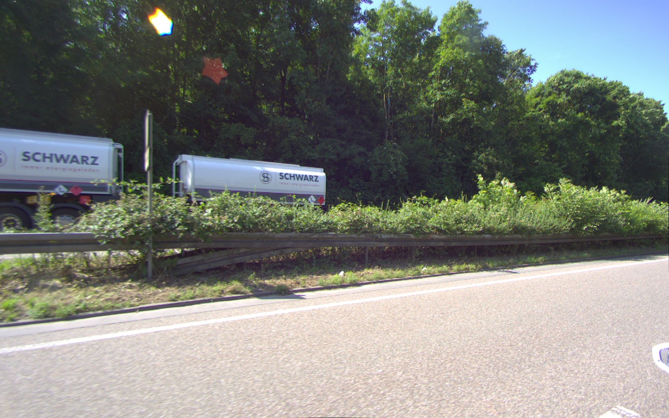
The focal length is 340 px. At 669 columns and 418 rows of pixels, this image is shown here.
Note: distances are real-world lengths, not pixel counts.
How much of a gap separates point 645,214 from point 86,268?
19487mm

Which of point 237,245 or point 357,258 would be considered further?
point 357,258

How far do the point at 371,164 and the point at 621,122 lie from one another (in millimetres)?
42670

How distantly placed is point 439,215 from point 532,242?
404cm

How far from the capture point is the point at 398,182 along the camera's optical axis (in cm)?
2924

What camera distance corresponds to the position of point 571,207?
12.1m

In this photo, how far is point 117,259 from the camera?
651 centimetres

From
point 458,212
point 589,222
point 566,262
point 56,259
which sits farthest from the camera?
point 589,222

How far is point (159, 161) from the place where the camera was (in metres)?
13.6

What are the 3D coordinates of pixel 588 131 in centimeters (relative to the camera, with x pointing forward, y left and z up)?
(4948, -3627, 1103)

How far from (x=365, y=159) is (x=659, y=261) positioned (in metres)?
18.9

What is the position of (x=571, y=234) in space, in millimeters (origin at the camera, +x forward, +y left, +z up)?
(12356, -8454, -794)

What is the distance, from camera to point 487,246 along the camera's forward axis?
10453mm

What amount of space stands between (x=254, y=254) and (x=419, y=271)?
3752 millimetres

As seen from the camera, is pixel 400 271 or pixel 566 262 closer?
pixel 400 271

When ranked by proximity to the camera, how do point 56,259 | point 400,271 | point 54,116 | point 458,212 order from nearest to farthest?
point 56,259
point 400,271
point 458,212
point 54,116

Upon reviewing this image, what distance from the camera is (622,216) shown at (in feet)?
46.4

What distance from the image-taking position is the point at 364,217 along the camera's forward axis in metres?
8.21

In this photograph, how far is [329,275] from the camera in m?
6.96

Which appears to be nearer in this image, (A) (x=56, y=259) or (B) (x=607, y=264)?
(A) (x=56, y=259)

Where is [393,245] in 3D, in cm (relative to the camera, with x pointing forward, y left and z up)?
(926, -152, -88)

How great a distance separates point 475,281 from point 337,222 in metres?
3.21

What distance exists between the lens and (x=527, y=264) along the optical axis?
9705 millimetres
